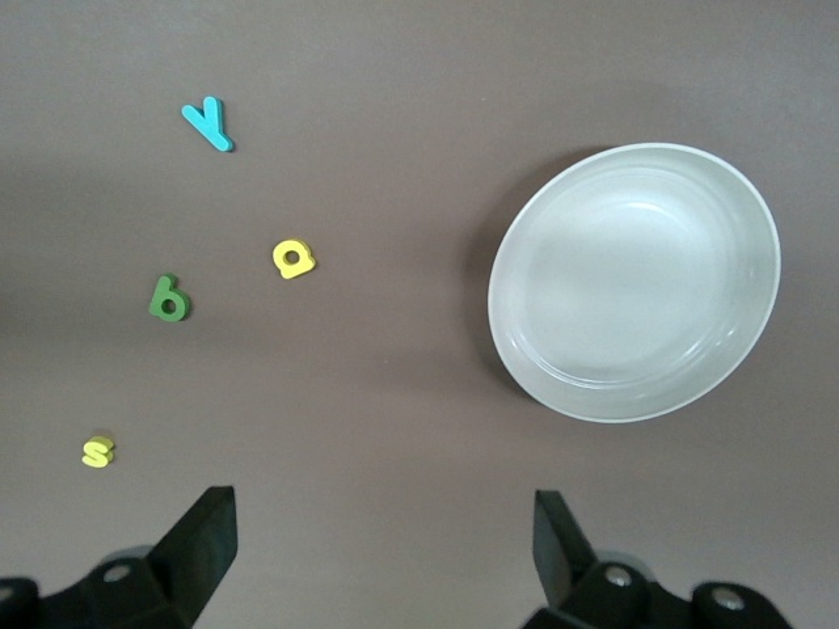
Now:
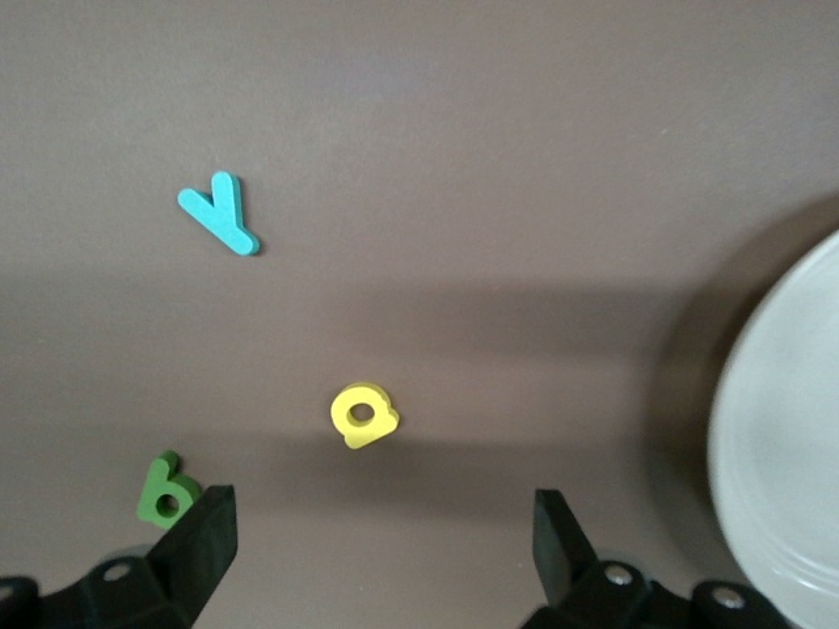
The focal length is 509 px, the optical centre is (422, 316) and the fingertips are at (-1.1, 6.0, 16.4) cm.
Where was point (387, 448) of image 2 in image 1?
[307, 280]
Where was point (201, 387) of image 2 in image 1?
[191, 234]
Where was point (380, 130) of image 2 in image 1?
[312, 80]
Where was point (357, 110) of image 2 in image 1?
[298, 65]
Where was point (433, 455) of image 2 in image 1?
[335, 287]
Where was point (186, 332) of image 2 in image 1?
[183, 198]
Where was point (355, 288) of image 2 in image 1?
[292, 179]
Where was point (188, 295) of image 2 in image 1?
[185, 174]
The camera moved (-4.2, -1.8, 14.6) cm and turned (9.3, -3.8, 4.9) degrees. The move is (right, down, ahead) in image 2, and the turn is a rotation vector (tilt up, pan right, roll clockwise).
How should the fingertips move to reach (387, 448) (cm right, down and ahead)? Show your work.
Same point in image 1: (307, 280)
Lens distortion: small
Without the rotation = (307, 280) rotated by (-9.3, 3.8, -4.9) degrees = (343, 371)
Disparity in y = 371 - 448 = -77 px
Pixels from centre = 371 - 316 = 55 px
Depth = (focal length * move down - pixels from centre * move ahead) / disparity = (509 * (-1.8) - 55 * 14.6) / (-77) = (-916.2 - 803) / (-77) = -1719.2 / (-77) = 22.3 cm
Right of the camera = (x - centre x) * depth / focal length = (387 - 422) * 22.3 / 509 = -1.5 cm
Down from the camera = (y - centre y) * depth / focal length = (448 - 316) * 22.3 / 509 = 5.8 cm
Offset = (right, down, depth) - fingertips = (-1.5, 5.8, 22.3) - (-1.1, 6.0, 16.4) = (-0.4, -0.2, 5.9) cm
Would closing now pinch that exact spot? no
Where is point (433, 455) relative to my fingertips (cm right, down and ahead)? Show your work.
Same point in image 1: (335, 287)
Lens distortion: small
Without the rotation = (335, 287) rotated by (-9.3, 3.8, -4.9) degrees = (370, 376)
Disparity in y = 376 - 455 = -79 px
Pixels from centre = 376 - 316 = 60 px
Depth = (focal length * move down - pixels from centre * move ahead) / disparity = (509 * (-1.8) - 60 * 14.6) / (-79) = (-916.2 - 876) / (-79) = -1792.2 / (-79) = 22.7 cm
Right of the camera = (x - centre x) * depth / focal length = (433 - 422) * 22.7 / 509 = 0.5 cm
Down from the camera = (y - centre y) * depth / focal length = (455 - 316) * 22.7 / 509 = 6.2 cm
Offset = (right, down, depth) - fingertips = (0.5, 6.2, 22.7) - (-1.1, 6.0, 16.4) = (1.6, 0.2, 6.3) cm
Would closing now pinch that exact spot? no
